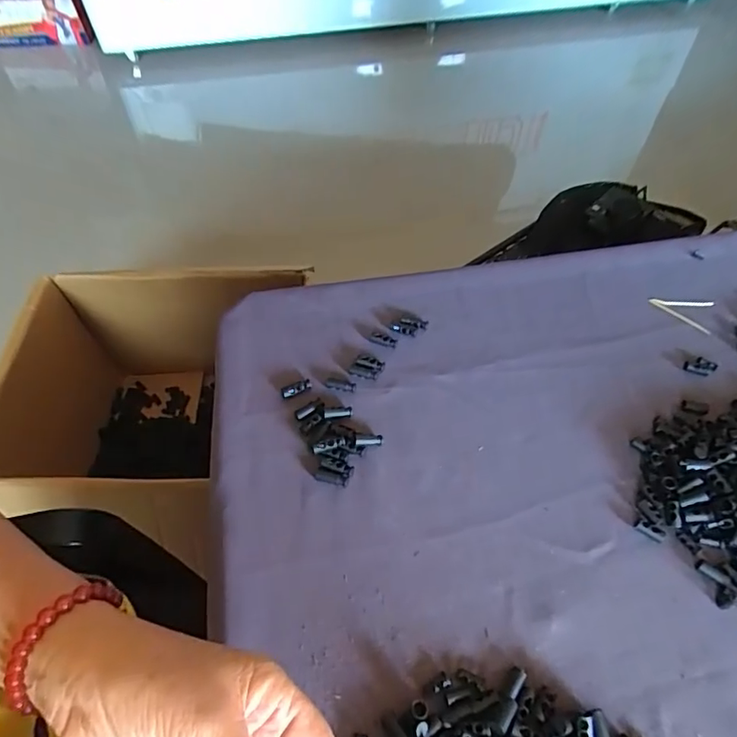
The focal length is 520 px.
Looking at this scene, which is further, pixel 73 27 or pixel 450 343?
pixel 73 27

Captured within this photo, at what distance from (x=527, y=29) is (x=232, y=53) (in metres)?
1.277

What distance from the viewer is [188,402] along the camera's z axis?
0.987 metres

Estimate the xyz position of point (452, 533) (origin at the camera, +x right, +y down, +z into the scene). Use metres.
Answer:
(0.058, 0.115, 0.358)

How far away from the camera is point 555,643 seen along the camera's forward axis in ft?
1.046

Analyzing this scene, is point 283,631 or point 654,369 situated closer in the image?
point 283,631

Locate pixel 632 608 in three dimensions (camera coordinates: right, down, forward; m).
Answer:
(0.171, 0.155, 0.333)

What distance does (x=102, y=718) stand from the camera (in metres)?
0.212

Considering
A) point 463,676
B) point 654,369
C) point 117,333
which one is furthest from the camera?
point 117,333

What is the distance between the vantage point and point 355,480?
14.78 inches

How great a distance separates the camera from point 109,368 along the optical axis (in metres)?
1.067

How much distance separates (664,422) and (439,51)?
236.5 cm

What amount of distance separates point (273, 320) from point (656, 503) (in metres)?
0.335

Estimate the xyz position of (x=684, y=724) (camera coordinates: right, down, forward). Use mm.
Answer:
(183, 206, 298)

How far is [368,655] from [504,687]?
8.2 centimetres

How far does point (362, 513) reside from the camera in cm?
36.3

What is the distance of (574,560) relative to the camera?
35.0cm

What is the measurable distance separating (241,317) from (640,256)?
1.331ft

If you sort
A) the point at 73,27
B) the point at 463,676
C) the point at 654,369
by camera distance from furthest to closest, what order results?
the point at 73,27, the point at 654,369, the point at 463,676

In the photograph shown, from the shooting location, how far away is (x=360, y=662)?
0.313m

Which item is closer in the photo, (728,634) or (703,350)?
(728,634)

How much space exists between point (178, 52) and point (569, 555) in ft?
7.129

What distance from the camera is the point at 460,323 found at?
1.543 ft
